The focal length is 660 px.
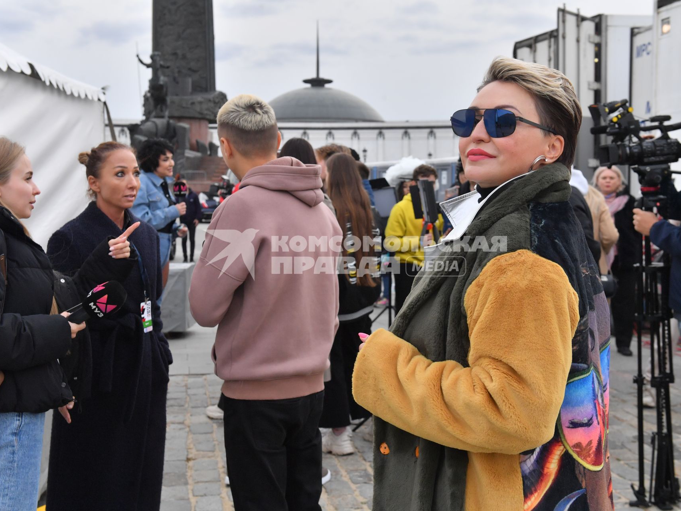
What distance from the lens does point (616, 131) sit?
396 cm

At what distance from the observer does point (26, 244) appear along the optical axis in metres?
2.58

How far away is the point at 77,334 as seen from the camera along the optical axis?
9.63 ft

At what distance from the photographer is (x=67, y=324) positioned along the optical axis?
2.54m

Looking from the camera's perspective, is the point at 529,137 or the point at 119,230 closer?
the point at 529,137

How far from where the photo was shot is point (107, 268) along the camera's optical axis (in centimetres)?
303

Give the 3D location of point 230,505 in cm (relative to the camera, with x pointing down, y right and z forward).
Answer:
(151, -67, 403)

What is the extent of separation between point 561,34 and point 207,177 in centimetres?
1997

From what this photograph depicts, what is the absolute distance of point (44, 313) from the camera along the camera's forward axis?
2.59 m

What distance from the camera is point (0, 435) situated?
2.41m

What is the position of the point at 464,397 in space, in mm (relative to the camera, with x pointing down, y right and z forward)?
(333, 291, 1544)

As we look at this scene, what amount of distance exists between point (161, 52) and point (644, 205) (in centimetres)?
2672

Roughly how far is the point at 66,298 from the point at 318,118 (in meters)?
64.8

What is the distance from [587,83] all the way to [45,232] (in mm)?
9154

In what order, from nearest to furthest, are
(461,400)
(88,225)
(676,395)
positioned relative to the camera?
(461,400)
(88,225)
(676,395)

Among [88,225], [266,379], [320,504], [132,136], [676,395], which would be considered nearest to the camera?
[266,379]

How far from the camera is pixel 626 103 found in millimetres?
3989

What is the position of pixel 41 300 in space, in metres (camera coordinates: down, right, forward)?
(0.17, -1.15, 2.57)

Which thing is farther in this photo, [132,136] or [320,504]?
[132,136]

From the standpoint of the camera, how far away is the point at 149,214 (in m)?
6.18

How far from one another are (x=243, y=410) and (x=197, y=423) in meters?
2.88

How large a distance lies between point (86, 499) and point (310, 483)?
107 centimetres

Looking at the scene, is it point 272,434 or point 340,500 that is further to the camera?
point 340,500
